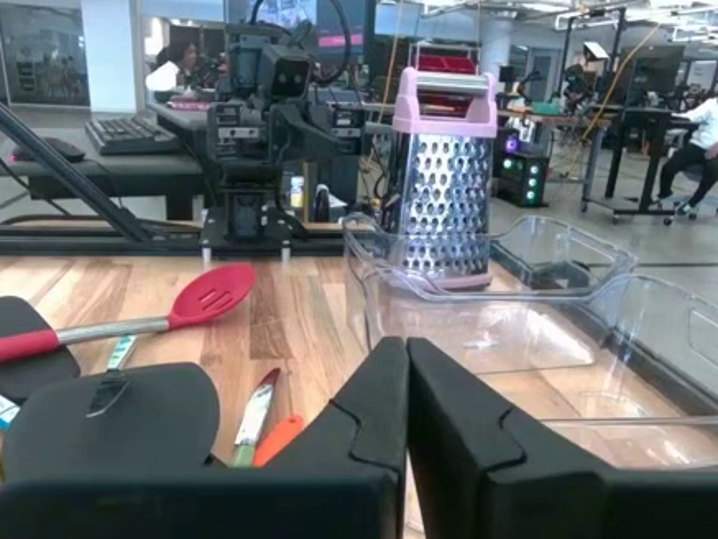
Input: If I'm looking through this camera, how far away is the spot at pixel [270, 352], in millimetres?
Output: about 493 millimetres
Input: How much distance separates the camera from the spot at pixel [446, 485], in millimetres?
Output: about 72 millimetres
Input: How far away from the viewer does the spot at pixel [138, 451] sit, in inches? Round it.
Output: about 13 inches
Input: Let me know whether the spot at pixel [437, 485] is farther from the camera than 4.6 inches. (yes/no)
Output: no
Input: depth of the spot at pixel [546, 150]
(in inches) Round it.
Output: about 185 inches
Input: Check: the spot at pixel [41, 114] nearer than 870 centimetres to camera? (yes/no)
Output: yes
